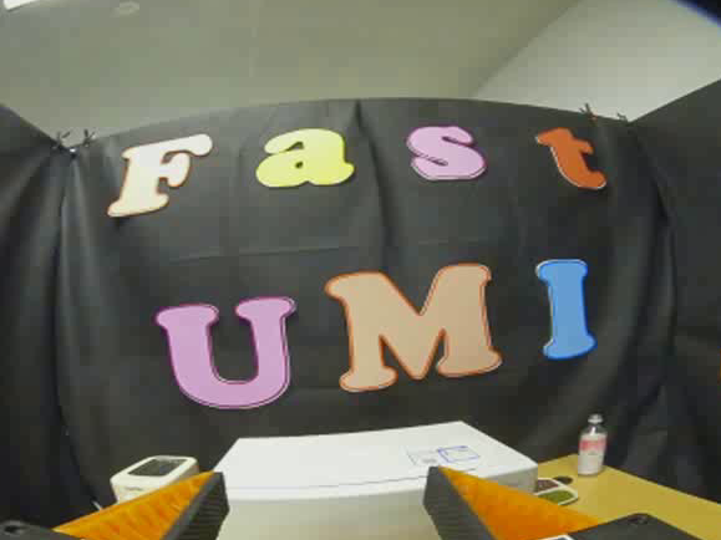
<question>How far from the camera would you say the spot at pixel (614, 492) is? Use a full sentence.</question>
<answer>The depth of the spot at pixel (614, 492) is 53.0 centimetres.</answer>
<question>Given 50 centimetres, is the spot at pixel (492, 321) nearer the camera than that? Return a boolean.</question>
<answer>False</answer>
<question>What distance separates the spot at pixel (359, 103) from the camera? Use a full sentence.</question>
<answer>The spot at pixel (359, 103) appears at a camera distance of 91.8 centimetres.</answer>
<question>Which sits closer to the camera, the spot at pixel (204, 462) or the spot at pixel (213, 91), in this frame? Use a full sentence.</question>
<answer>When the spot at pixel (204, 462) and the spot at pixel (213, 91) are compared by distance to the camera, the closer is the spot at pixel (204, 462).</answer>
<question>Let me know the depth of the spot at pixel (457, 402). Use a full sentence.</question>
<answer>From where the picture was taken, the spot at pixel (457, 402) is about 78.8 centimetres away.</answer>
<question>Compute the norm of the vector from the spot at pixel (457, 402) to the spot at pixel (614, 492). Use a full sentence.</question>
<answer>The real-world distance between the spot at pixel (457, 402) and the spot at pixel (614, 492) is approximately 41.5 centimetres.</answer>
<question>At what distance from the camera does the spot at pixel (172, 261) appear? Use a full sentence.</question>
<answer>In camera coordinates, the spot at pixel (172, 261) has a depth of 78.2 centimetres.</answer>
